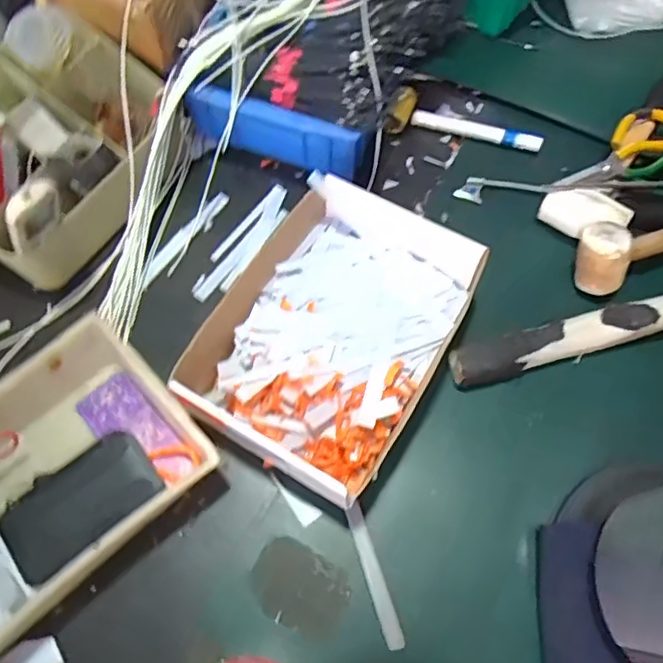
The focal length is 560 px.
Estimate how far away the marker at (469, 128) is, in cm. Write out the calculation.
Opposite edges: (411, 116), (542, 146)
Physical span parallel to the image plane ≈ 15.0 cm
Apparent span = √((542 − 411)² + (146 − 116)²) = 134 px
Depth = focal length × physical span / apparent span = 560 × 15.0 / 134 = 62.7 cm
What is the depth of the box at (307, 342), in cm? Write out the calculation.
Opposite edges: (409, 210), (260, 458)
Physical span parallel to the image plane ≈ 25.7 cm
Apparent span = √((409 − 260)² + (458 − 210)²) = 289 px
Depth = focal length × physical span / apparent span = 560 × 25.7 / 289 = 49.8 cm
